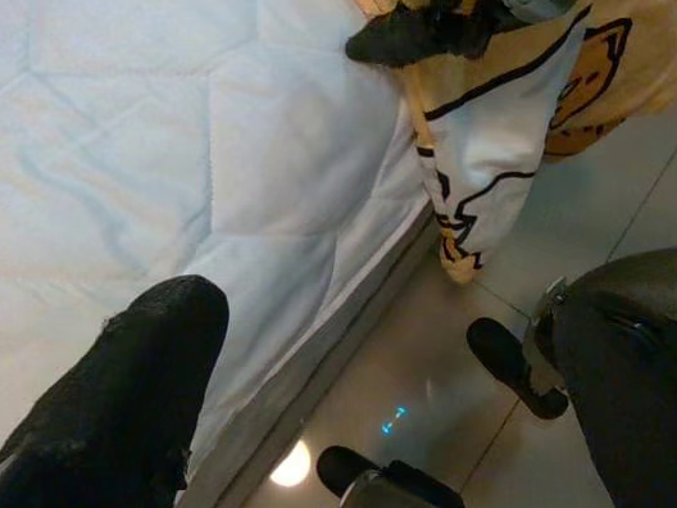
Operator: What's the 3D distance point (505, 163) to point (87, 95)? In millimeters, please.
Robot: My estimate is 259mm.
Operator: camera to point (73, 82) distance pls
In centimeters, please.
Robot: It's 26.6cm away.
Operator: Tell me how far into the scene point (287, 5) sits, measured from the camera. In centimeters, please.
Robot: That's 28.0cm.
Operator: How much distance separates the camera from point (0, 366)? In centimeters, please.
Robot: It's 23.2cm away.
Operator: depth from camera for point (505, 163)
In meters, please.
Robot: Around 0.357m.
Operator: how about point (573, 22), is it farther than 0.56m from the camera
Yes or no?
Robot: no
